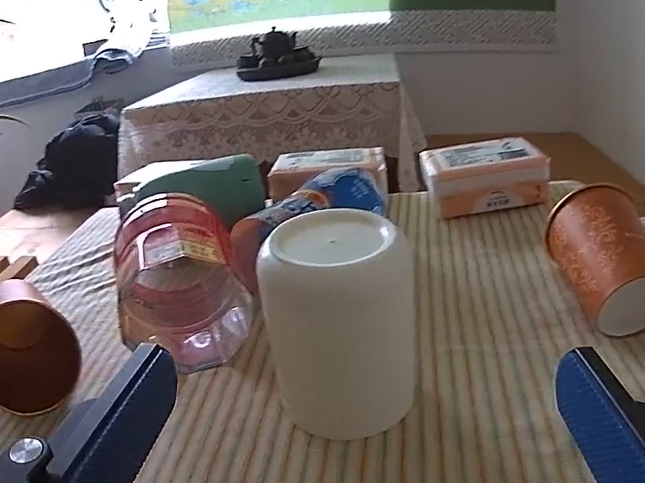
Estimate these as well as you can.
Input: Quick one: is the white cup at (332, 271) under 0.14 metres wide?
Output: Yes
Input: Could you estimate how far the white cup at (332, 271) is from the camera?
Output: 0.195 metres
Input: What length does the white cup at (332, 271) have?
Output: 0.115 metres
Input: Need depth of the orange paper cup at (597, 243) from the camera.
Output: 0.275 metres
